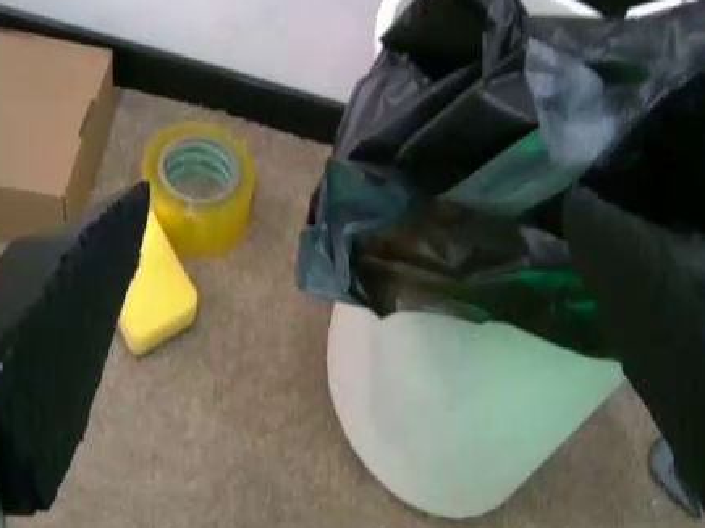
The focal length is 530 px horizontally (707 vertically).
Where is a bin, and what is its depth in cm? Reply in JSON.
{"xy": [460, 409], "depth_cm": 36.4}
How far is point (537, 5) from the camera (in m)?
0.430
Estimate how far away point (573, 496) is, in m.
0.488
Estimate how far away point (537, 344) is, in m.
0.309
